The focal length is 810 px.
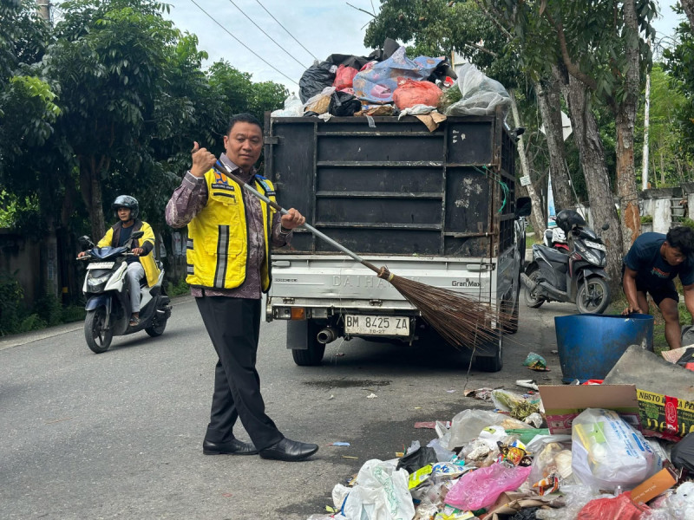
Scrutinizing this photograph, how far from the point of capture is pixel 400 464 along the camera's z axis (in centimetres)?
425

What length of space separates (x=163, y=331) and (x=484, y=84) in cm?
567

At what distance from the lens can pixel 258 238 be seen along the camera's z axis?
4.75m

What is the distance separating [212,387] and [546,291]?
6855 millimetres

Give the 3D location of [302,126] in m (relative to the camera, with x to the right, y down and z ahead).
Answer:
(-0.41, -1.23, 7.39)

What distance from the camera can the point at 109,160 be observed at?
15.6 metres

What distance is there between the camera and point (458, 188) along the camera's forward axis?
7121mm

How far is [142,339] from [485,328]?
5.69m

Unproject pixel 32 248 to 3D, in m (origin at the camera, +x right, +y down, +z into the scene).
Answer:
(-5.89, -0.22, 15.11)

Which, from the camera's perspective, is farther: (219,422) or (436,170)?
(436,170)

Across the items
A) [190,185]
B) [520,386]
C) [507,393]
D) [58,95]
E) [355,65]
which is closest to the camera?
[190,185]

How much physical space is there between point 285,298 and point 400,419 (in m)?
1.89

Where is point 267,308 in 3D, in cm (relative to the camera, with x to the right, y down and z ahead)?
(-71, 44, 718)

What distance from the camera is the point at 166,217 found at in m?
4.64

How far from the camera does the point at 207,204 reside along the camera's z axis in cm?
462

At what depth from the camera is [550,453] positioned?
4.02 meters

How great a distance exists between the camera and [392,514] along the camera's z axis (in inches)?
144

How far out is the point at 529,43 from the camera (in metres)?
9.82

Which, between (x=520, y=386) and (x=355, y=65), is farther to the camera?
(x=355, y=65)

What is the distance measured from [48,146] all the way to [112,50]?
6.50ft

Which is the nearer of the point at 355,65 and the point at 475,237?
the point at 475,237

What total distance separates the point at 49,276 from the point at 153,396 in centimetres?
940

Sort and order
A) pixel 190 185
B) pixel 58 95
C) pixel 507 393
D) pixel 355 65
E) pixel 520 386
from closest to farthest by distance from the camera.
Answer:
pixel 190 185
pixel 507 393
pixel 520 386
pixel 355 65
pixel 58 95
